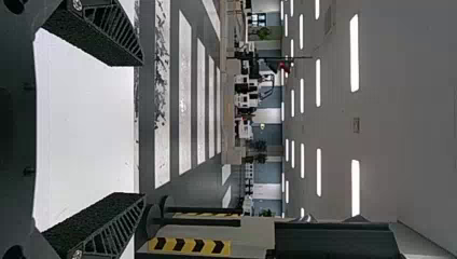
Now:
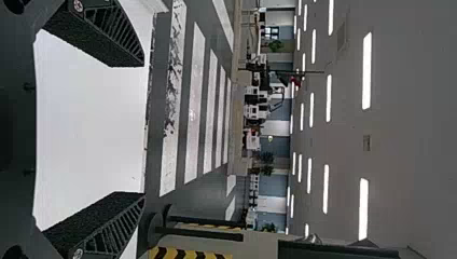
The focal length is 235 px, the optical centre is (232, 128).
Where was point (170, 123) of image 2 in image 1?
[161, 115]
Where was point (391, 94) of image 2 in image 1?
[379, 75]
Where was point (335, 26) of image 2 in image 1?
[322, 9]
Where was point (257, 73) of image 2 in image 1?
[245, 62]
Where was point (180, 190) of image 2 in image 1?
[175, 181]
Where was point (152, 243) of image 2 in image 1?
[151, 234]
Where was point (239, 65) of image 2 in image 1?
[228, 54]
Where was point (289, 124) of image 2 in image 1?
[280, 111]
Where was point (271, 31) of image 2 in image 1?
[258, 18]
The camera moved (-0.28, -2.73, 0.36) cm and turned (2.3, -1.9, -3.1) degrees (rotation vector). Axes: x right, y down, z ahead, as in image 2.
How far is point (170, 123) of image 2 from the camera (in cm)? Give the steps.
Same point in image 1: (161, 115)
Lens distortion: small
With the camera's turn undone = (161, 115) rotated by (-2.3, 1.9, 3.1) degrees = (170, 121)
Parallax in y = 121 - 123 = -2 px, too small to triangulate
Depth ≈ 261.0 cm
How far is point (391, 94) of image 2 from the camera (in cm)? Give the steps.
Same point in image 1: (379, 75)
Lens distortion: small
With the camera's turn undone = (379, 75) rotated by (-2.3, 1.9, 3.1) degrees = (391, 92)
Parallax in y = 92 - 94 = -2 px, too small to triangulate
Depth ≈ 311.1 cm
